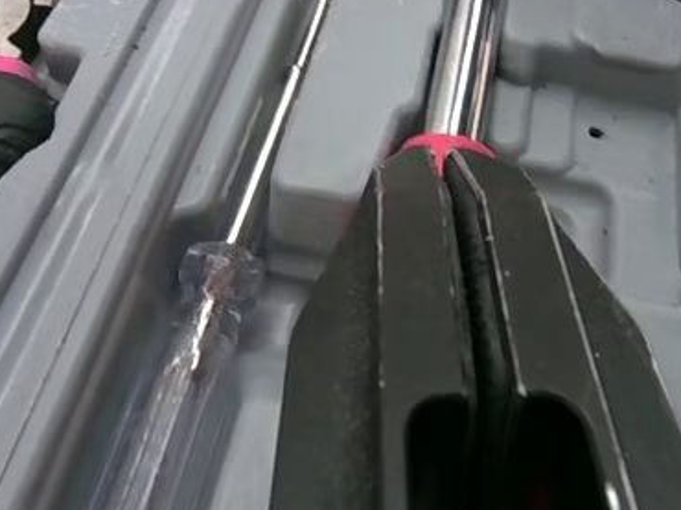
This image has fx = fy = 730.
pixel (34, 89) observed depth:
11.6 cm
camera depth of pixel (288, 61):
12.7 cm
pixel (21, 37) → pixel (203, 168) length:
4.2 cm
